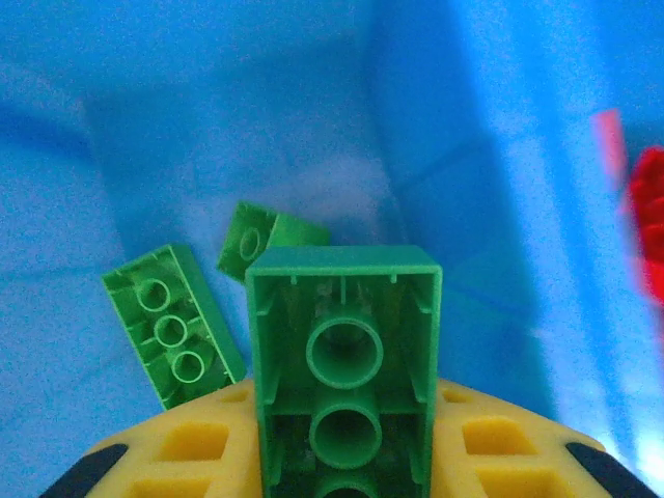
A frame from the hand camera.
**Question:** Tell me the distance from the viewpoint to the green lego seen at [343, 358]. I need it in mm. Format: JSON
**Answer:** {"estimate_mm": 77}

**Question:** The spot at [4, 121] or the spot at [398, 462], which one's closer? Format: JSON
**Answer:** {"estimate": "spot at [398, 462]"}

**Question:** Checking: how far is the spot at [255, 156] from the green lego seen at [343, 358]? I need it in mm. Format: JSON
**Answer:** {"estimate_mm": 128}

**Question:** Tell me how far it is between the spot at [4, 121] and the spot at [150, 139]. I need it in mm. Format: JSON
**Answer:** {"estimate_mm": 56}

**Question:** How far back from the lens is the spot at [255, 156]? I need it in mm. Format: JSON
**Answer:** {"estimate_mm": 182}

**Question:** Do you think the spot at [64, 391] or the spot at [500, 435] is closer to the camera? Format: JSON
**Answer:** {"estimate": "spot at [500, 435]"}

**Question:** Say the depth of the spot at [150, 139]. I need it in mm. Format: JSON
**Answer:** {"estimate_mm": 181}

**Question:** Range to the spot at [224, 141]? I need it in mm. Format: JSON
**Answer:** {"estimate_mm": 182}

